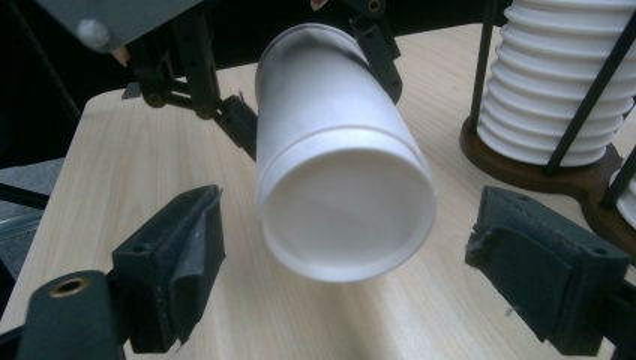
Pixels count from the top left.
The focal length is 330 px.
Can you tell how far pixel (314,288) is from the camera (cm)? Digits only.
17.9
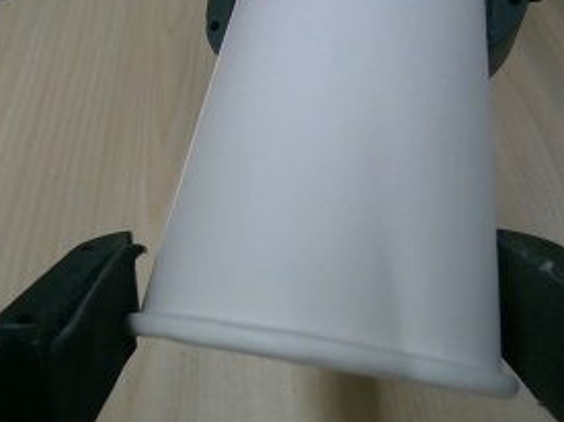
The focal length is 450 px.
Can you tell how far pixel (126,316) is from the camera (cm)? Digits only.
8.5
